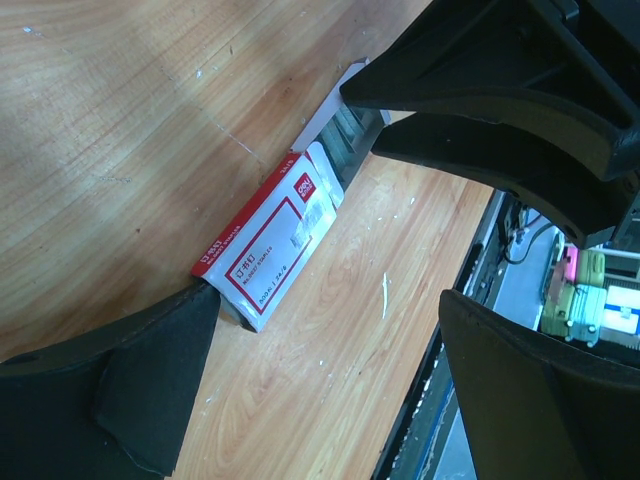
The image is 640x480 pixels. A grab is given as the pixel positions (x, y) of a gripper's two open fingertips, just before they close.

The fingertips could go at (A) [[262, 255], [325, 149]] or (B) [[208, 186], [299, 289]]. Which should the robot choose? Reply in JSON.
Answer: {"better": "B", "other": "too_narrow"}

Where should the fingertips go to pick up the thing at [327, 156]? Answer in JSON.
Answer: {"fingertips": [[216, 168], [305, 286]]}

